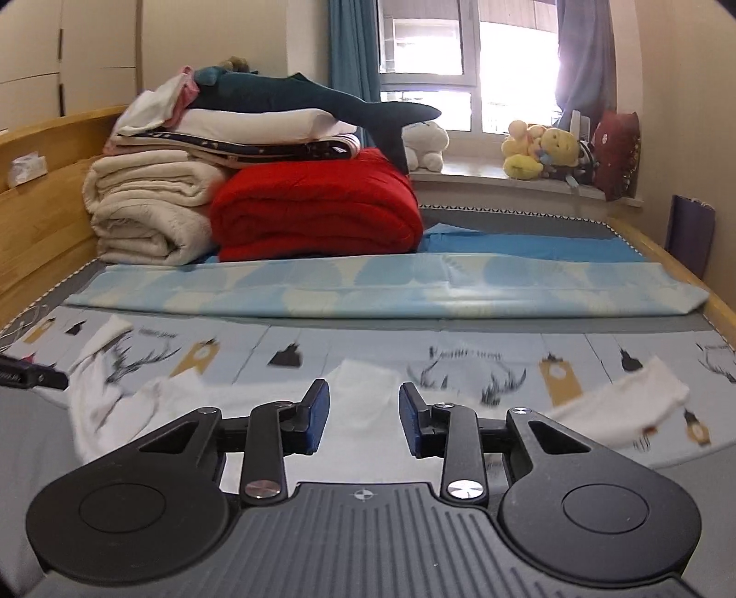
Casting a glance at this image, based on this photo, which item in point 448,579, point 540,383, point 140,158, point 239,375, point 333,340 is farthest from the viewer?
point 140,158

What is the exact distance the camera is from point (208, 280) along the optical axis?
845mm

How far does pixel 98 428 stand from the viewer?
401mm

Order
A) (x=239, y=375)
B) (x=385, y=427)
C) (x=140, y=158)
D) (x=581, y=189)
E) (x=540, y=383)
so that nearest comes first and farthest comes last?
(x=385, y=427) < (x=540, y=383) < (x=239, y=375) < (x=140, y=158) < (x=581, y=189)

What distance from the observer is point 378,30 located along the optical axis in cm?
160.6

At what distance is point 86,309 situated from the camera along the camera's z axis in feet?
2.435

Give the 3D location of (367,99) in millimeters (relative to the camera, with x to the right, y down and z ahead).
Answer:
(14, -1147, 1628)

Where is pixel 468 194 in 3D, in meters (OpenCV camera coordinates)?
(0.398, -0.445, 1.236)

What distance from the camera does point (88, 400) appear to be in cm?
45.2

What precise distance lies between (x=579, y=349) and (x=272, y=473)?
61.9cm

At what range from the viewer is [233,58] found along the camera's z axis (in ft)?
3.332

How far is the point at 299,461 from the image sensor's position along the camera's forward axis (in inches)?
14.97

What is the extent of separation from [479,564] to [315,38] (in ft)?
6.181

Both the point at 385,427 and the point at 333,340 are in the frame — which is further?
the point at 333,340

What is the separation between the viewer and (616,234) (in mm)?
1048

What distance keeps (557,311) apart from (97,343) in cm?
97.1

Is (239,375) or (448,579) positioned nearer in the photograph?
(448,579)

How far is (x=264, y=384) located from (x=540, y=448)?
49.0 centimetres

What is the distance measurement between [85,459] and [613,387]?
81.2 cm

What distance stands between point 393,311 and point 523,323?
0.839 ft

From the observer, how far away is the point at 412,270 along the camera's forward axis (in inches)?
31.64

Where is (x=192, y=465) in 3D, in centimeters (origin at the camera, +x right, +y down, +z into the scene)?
(-3.6, 3.3, 6.1)

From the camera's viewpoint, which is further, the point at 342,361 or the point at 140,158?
the point at 140,158
